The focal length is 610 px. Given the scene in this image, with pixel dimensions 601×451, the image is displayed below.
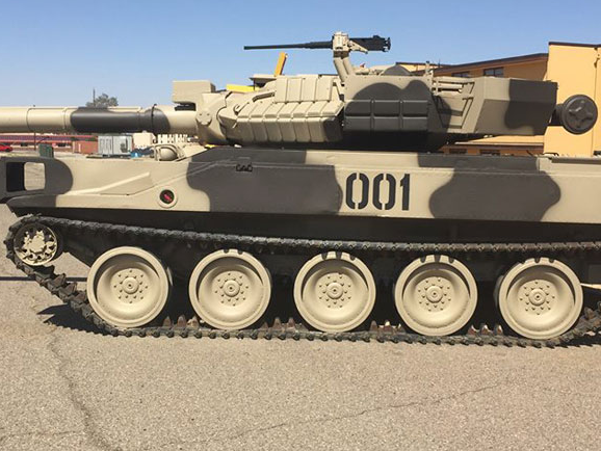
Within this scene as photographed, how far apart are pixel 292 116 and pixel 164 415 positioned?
330 cm

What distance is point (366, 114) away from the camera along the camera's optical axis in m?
6.04

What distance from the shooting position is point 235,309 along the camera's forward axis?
20.9ft

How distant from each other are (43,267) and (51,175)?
3.14 feet

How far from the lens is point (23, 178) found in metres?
6.52

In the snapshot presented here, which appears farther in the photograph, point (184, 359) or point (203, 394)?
point (184, 359)

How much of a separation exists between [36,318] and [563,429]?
5.40 metres

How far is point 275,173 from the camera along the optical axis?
5.98m

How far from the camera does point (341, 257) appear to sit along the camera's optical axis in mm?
6159

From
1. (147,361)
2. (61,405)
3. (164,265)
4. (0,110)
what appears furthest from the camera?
(0,110)

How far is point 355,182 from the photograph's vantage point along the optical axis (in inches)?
234

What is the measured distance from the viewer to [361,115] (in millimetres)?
6035

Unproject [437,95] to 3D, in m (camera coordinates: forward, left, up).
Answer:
(6.30, -1.41, 1.35)

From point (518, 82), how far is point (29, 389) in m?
5.34

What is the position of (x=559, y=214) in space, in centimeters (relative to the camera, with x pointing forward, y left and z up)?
(591, -251, 11)

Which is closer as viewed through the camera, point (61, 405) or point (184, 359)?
point (61, 405)

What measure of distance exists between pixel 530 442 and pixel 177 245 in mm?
3992

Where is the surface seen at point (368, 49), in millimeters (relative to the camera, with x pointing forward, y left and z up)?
(8425, -942, 2443)

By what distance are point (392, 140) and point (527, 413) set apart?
308cm

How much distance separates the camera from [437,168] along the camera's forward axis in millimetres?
5937

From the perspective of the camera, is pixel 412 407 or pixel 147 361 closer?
pixel 412 407

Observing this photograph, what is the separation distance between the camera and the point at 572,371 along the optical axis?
5437 millimetres

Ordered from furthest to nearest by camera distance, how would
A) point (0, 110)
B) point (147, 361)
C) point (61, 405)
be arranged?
point (0, 110), point (147, 361), point (61, 405)
